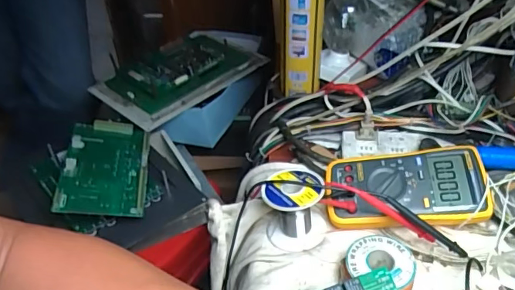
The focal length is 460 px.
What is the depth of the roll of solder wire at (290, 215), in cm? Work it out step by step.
Edge pixels: (293, 169), (293, 252)
True span ≈ 9.0 cm
Span in the image = 252 - 169 = 83 px
Depth = focal length · true span / span in the image = 460 · 9.0 / 83 = 49.9 cm
